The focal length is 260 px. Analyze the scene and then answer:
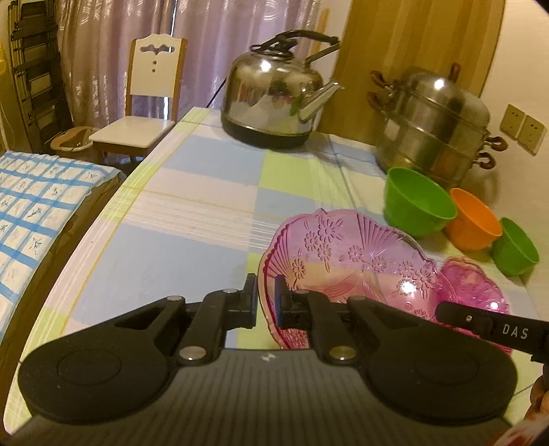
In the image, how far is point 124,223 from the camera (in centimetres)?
29.8

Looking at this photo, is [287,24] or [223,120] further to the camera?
[287,24]

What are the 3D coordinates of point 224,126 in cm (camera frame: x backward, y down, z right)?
(-55.0, -20.5, -9.7)

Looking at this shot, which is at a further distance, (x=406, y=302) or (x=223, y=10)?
(x=223, y=10)

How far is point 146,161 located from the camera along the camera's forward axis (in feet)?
1.36

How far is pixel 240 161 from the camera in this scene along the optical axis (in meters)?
0.47

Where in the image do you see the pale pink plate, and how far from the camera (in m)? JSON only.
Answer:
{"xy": [343, 261], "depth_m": 0.221}

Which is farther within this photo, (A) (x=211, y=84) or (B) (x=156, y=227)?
(A) (x=211, y=84)

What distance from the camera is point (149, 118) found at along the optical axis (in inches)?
55.09

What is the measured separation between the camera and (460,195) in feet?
1.45

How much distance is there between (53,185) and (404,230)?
3.485 feet

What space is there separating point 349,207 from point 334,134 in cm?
35.0

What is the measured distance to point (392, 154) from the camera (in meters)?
0.53

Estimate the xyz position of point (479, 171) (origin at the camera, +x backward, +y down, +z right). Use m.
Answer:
(-0.577, -0.140, 0.648)

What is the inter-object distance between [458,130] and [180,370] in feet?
1.95

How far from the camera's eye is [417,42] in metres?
0.49

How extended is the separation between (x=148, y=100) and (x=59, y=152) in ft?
2.35

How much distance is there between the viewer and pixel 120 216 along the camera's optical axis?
30.7cm
